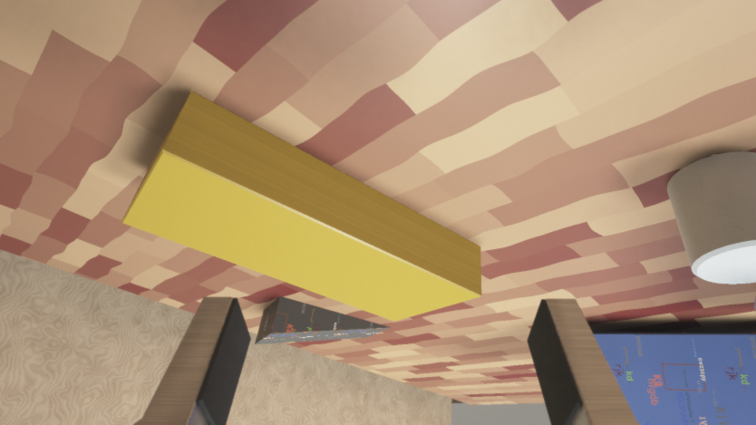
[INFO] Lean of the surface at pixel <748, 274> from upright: 90 degrees
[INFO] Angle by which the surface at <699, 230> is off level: 90 degrees
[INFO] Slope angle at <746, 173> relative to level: 90 degrees
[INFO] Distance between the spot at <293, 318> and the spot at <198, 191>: 8.8 inches
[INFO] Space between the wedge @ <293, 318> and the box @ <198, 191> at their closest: 4.3 inches
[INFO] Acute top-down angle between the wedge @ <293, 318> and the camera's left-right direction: 29 degrees
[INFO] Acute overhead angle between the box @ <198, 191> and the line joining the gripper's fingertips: 39 degrees
